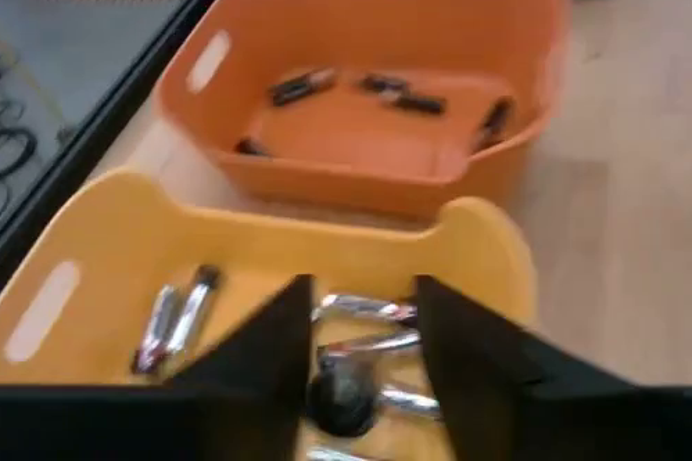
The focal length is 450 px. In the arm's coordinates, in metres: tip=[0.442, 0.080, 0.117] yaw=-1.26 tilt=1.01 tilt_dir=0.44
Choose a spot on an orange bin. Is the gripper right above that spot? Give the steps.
Orange bin: at (454, 25)
Spot straight below the gripper: (408, 409)
Error right in the picture ≈ 0.056 m
Error up in the picture ≈ 0.215 m
Picture right, in the arm's axes = (cos(yaw), sin(yaw)) = (cos(-1.26), sin(-1.26)) = (0.306, -0.952)
Picture up, in the arm's axes = (-sin(yaw), cos(yaw)) = (0.952, 0.306)
Move = error right × picture right + error up × picture up = 0.056 × (0.306, -0.952) + 0.215 × (0.952, 0.306) = (0.222, 0.012) m
Goal = tip + move = (0.442, 0.080) + (0.222, 0.012) = (0.664, 0.092) m
Distance to move = √(0.222² + 0.012²) = 0.222 m
Lined up (within 0.02 m)? 0.222 ≥ 0.02, so no
